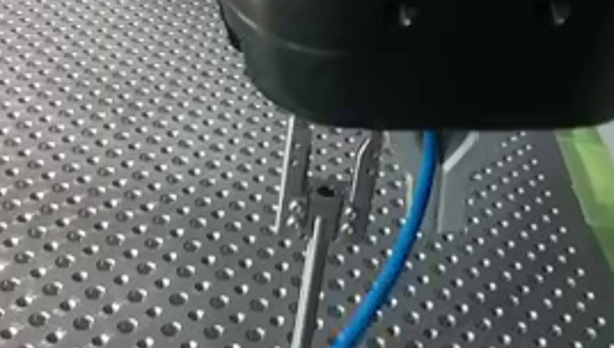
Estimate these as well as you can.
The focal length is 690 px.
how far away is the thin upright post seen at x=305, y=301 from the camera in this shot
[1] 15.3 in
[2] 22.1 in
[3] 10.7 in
[3]

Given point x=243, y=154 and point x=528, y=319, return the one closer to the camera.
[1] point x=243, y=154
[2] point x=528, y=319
[2]

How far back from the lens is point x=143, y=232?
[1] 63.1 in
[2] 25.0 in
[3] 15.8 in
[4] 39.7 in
[3]

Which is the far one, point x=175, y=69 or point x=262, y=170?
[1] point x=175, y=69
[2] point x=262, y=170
[1]

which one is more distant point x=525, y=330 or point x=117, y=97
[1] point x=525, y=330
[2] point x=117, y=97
[2]

